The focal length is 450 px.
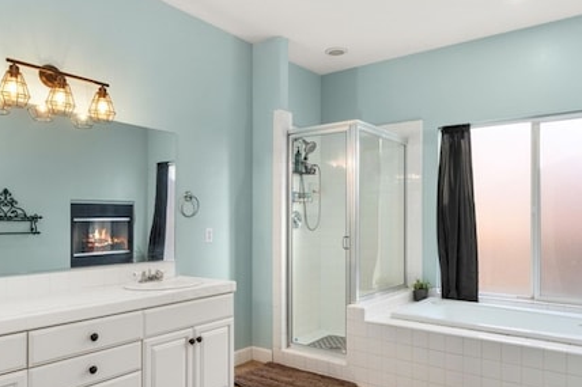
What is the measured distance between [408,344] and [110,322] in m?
1.98

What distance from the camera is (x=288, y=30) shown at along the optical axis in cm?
380

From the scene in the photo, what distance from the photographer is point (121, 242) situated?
9.50 feet

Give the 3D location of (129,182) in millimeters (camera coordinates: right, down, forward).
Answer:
(-1064, -69, 2962)

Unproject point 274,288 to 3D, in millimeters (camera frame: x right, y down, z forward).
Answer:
(-146, 816, 3804)

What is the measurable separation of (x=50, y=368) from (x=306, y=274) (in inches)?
90.7

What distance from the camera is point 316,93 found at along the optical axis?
490 cm

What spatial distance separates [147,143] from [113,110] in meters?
0.32

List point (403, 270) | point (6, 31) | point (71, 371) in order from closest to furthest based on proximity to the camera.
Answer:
point (71, 371)
point (6, 31)
point (403, 270)

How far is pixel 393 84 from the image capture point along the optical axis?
446 centimetres

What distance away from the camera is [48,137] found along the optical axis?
8.48 ft

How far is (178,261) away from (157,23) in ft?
5.63

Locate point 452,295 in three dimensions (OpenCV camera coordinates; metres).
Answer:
(1.43, 0.91, 3.94)

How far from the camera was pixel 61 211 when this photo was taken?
2597 millimetres

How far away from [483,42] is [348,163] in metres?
1.62

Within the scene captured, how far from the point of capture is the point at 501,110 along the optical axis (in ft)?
12.7

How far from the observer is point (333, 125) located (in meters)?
3.71

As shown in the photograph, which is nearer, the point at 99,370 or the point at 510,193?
the point at 99,370

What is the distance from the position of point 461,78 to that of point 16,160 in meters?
3.53

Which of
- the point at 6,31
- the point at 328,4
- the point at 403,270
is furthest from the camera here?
the point at 403,270

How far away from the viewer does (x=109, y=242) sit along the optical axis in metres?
2.83

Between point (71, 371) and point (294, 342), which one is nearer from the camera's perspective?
point (71, 371)

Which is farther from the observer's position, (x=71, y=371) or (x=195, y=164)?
(x=195, y=164)
